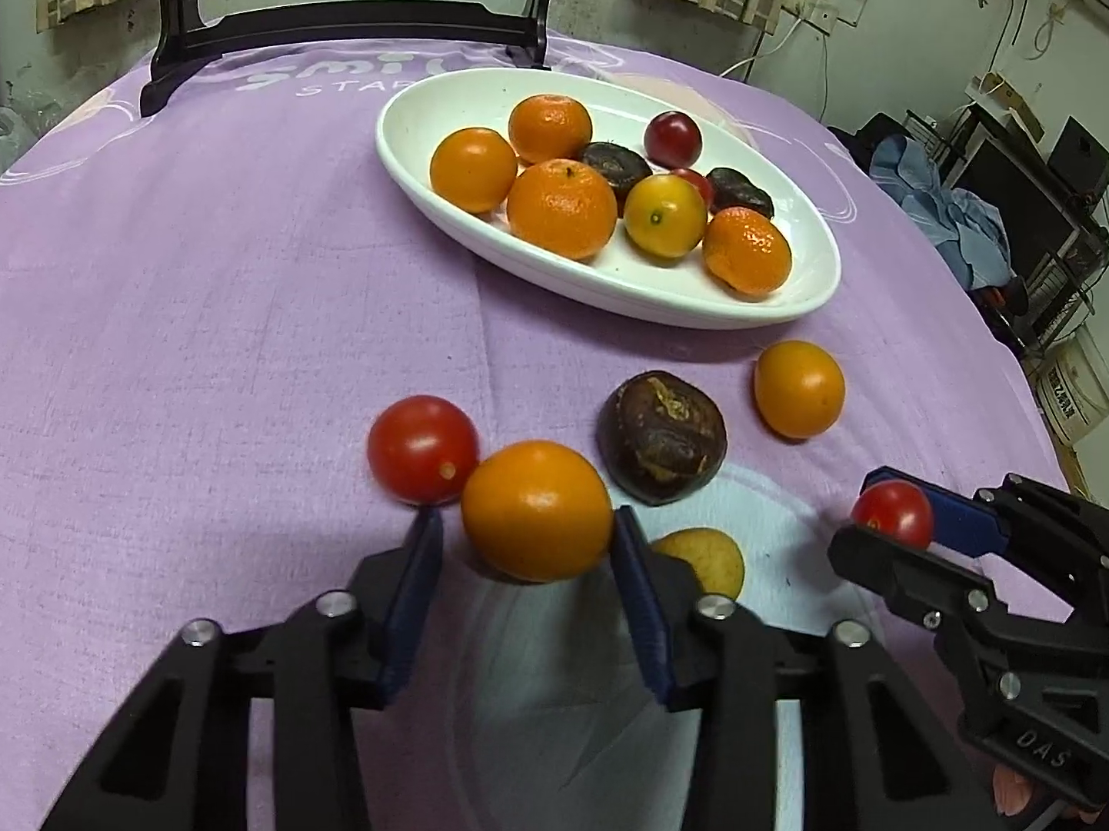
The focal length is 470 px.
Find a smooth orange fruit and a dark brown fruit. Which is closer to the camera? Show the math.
Smooth orange fruit: pixel (799, 381), depth ≈ 15.2 cm
Dark brown fruit: pixel (662, 440), depth ≈ 13.2 cm
Compare the depths: 13.2 < 15.2
Answer: dark brown fruit
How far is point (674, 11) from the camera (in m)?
0.759
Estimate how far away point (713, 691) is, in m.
0.058
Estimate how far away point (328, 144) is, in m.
0.219
